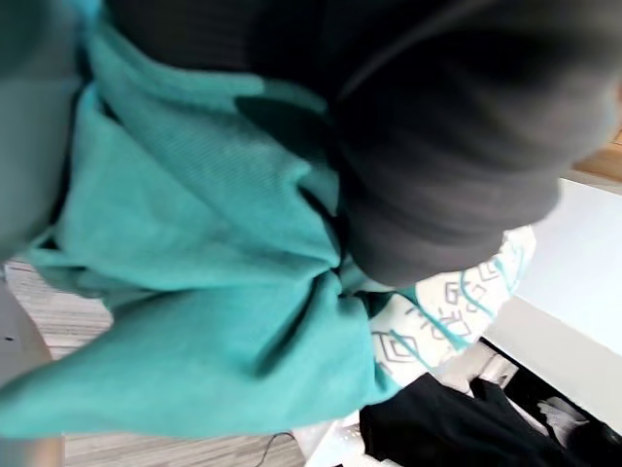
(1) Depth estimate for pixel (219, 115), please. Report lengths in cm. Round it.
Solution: 7 cm.
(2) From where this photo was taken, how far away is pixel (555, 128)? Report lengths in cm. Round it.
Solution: 6 cm.
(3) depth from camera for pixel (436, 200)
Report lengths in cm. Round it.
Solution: 8 cm.
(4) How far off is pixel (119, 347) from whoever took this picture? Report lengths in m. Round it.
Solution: 0.08 m.
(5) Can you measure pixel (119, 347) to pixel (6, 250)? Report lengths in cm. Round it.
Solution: 4 cm.
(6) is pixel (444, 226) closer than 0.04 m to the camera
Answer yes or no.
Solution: No.
